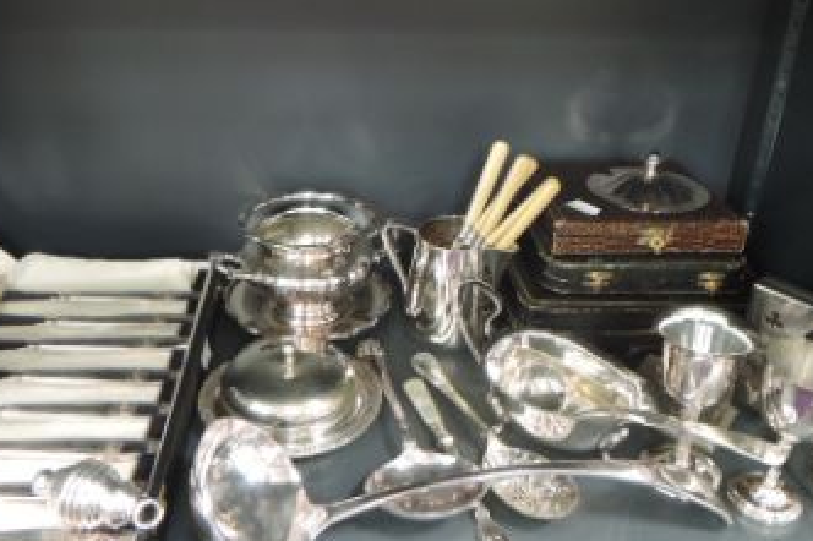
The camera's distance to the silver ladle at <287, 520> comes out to fifty-six centimetres.
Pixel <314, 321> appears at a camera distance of seventy-two centimetres.
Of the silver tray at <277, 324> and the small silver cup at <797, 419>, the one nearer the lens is the small silver cup.
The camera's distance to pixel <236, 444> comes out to fifty-eight centimetres.
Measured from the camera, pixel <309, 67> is seventy-seven centimetres away.
